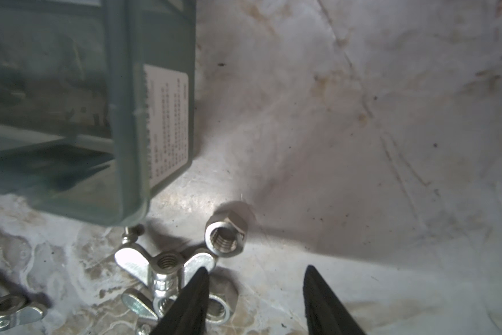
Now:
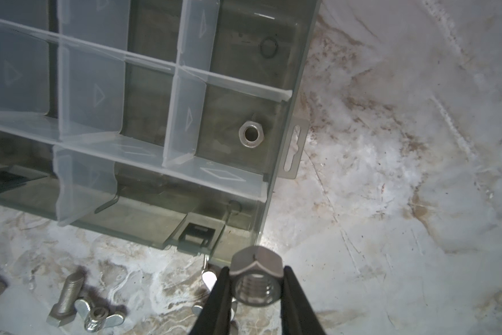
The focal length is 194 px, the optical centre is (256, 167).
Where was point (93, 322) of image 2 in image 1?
out of view
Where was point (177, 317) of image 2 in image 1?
[116, 310]
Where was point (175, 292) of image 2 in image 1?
[102, 273]
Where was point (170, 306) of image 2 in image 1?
[101, 294]
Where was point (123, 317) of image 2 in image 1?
[42, 309]
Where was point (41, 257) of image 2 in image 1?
out of view
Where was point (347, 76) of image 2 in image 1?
out of view
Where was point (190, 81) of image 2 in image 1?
out of view
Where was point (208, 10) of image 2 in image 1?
out of view
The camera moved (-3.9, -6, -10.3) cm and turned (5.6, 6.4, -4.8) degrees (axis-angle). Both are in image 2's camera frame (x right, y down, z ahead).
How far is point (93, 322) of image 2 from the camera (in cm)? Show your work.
Match in image 1: out of view, so can't triangulate
Depth by eye ≈ 21.5 cm
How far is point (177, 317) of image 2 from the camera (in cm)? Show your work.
Match in image 1: (116, 310)
Lens distortion: small, but non-square pixels can throw off triangulation
Depth by eye ≈ 22.6 cm
